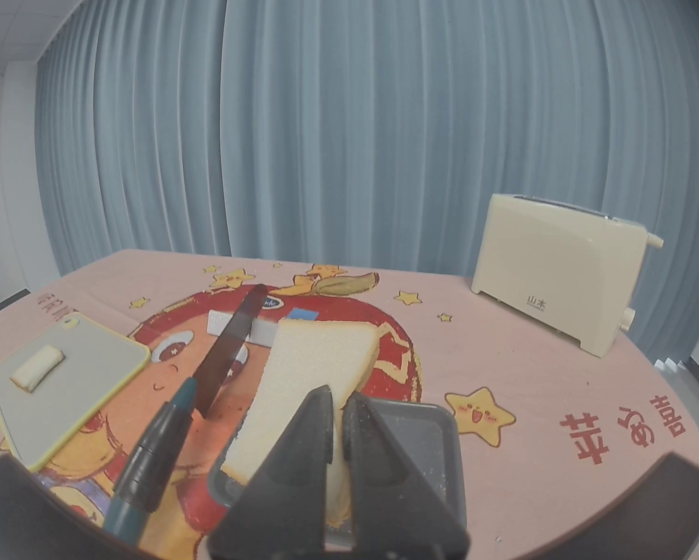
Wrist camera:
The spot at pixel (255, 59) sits 71.2 cm from the camera.
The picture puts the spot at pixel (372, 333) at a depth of 10.2 cm.
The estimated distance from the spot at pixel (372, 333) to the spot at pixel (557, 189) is 107.2 cm.
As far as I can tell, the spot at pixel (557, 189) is 72.2 cm from the camera.
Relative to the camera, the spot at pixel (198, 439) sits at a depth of 14.7 cm.
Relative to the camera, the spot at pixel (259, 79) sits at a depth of 74.1 cm.
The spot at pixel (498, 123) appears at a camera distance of 67.8 cm.
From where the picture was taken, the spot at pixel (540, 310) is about 27.4 cm away.
